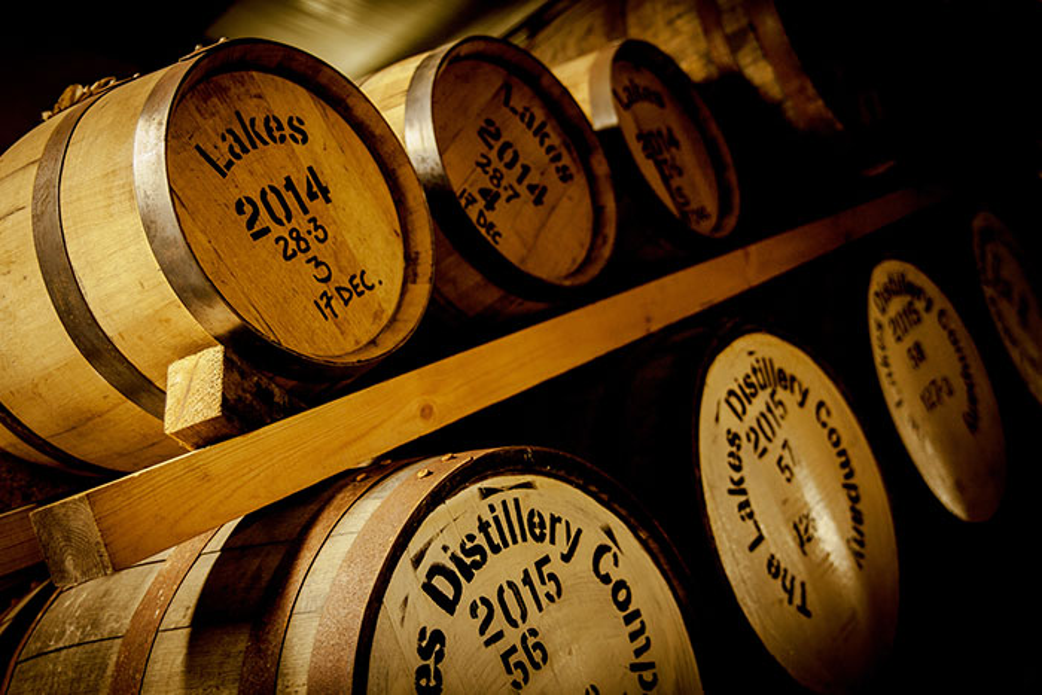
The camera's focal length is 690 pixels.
Can I get the width of the wooden batten at column 419, row 399? In metres, please.
0.11
Depth reading at the wooden batten at column 419, row 399? In metres, please.
1.37
